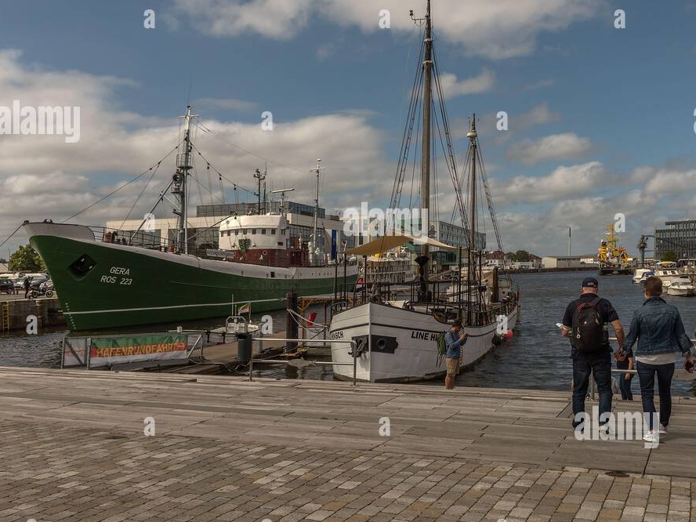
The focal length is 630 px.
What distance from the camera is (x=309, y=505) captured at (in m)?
5.56

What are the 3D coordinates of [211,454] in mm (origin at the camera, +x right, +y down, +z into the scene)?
(-1594, 2273, 7485)

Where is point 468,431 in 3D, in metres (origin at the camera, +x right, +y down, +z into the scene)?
(1.60, 2.26, 8.26)

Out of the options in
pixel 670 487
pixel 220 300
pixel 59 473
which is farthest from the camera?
pixel 220 300

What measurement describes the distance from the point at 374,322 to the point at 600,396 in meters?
10.4

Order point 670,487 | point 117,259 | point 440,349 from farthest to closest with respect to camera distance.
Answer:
point 117,259, point 440,349, point 670,487

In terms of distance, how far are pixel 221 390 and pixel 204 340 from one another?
1417cm

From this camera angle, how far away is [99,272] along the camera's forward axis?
40030 mm

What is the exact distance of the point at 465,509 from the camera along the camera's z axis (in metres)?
5.33

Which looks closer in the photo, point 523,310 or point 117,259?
point 117,259

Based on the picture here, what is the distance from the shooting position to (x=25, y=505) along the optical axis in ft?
19.1

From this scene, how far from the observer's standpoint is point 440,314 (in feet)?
71.9

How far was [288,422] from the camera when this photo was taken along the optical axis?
30.1ft

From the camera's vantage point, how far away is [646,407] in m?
7.37

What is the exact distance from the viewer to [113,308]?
135 ft

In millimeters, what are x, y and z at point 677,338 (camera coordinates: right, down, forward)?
(3848, 903, 7134)

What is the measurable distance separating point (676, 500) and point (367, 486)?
278 centimetres

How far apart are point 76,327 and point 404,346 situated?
28050mm

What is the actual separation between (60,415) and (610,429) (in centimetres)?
814

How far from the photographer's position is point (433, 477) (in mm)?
6303

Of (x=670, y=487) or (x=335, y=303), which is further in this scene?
(x=335, y=303)

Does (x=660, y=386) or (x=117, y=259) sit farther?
(x=117, y=259)

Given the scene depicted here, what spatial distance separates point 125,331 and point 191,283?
5.79 meters
